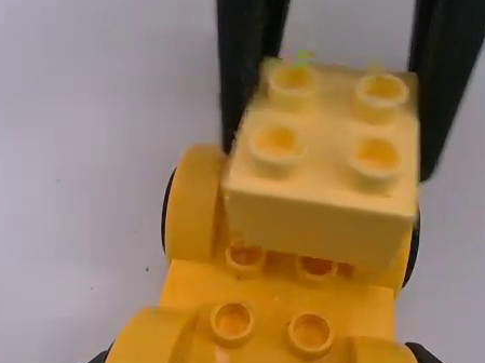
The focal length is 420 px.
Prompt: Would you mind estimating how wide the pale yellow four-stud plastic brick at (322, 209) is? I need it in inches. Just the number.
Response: 1.3

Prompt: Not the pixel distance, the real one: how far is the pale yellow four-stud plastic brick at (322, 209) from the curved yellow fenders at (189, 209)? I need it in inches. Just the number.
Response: 1.4

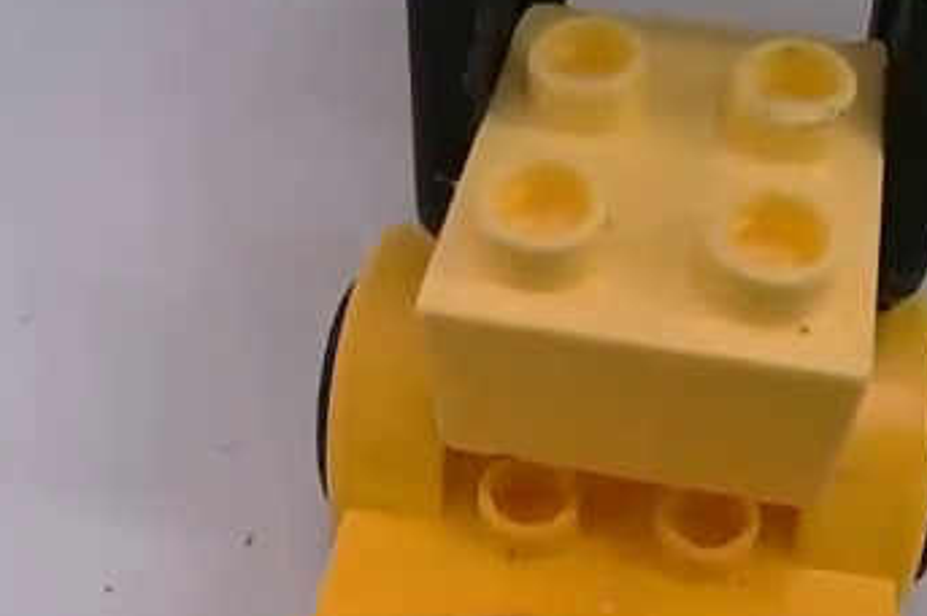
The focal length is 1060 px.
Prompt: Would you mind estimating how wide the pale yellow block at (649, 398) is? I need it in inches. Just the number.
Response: 1.3

